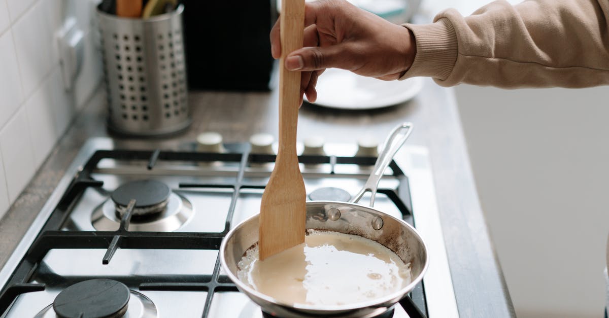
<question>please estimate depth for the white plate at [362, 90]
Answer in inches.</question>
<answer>The depth is 60.1 in.</answer>
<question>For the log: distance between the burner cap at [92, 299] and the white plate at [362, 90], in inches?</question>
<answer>My estimate is 28.6 in.</answer>
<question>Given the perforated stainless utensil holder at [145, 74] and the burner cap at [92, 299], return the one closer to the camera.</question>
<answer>The burner cap.</answer>
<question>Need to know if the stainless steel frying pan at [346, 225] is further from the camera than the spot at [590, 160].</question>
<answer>No.</answer>
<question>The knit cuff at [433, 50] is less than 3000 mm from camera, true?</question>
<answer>Yes.</answer>
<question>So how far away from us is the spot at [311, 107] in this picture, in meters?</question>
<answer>About 1.470 m.</answer>
